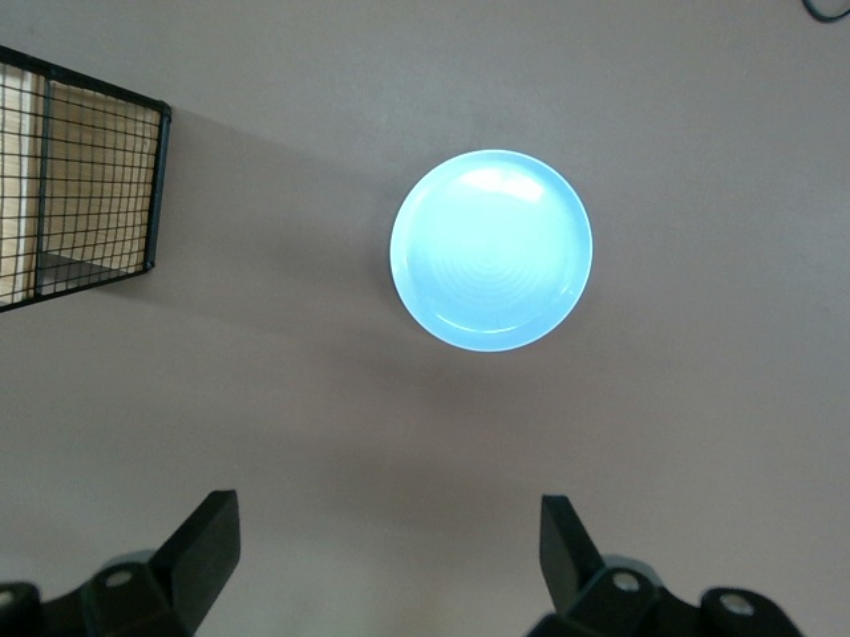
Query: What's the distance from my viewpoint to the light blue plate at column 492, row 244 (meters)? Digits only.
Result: 0.483
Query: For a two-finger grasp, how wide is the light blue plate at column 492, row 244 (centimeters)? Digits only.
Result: 18.4
